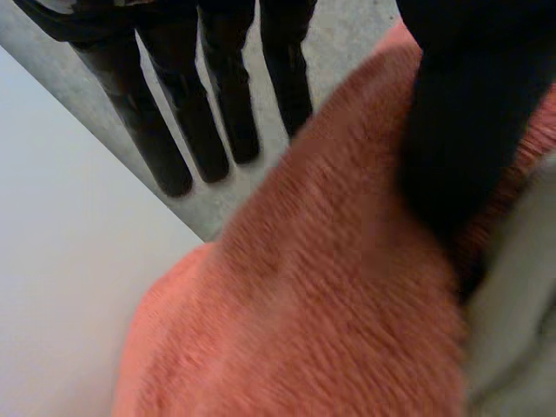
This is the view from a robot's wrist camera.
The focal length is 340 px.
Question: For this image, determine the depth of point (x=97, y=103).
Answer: Its depth is about 477 millimeters.

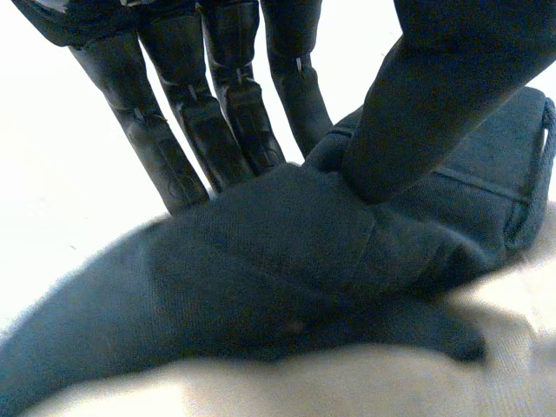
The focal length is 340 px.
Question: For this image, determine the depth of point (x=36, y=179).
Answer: Its depth is about 384 millimeters.

